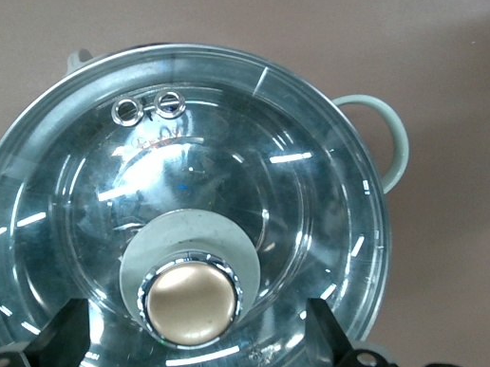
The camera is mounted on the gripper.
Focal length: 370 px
open gripper how much for the knob (centimetres)? No need to be exact. Don't use digits.
four centimetres
Compute the depth of the knob in camera coordinates. Measure in centimetres. No need to be exact. Don't use digits.
sixteen centimetres
